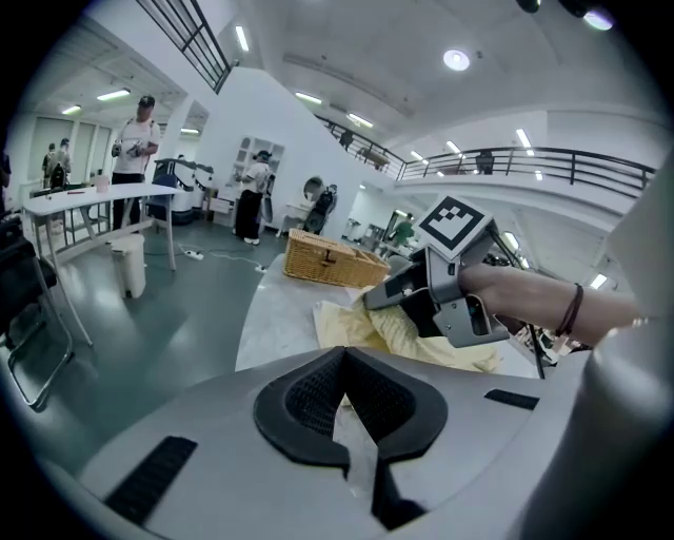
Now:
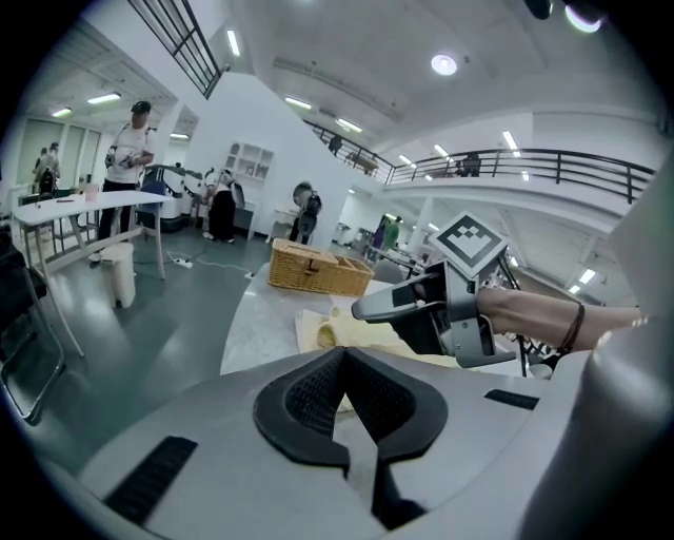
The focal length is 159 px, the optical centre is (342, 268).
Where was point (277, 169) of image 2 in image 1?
[288, 163]
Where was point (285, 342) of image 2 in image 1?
[304, 333]
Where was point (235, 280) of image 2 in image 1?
[246, 272]
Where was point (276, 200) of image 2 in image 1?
[287, 195]
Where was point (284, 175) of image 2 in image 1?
[295, 170]
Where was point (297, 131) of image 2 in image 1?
[308, 126]
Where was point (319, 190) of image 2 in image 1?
[330, 185]
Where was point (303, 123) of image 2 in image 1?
[314, 118]
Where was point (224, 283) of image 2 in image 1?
[235, 275]
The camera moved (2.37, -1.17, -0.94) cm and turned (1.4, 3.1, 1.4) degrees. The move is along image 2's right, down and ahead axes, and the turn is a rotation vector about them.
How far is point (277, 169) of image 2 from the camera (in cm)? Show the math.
Match in image 1: (288, 163)
Lens distortion: too large to triangulate
Depth by eye ≈ 301.6 cm
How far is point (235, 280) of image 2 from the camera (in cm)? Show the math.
Match in image 1: (246, 272)
Lens distortion: too large to triangulate
Depth by eye ≈ 161.0 cm
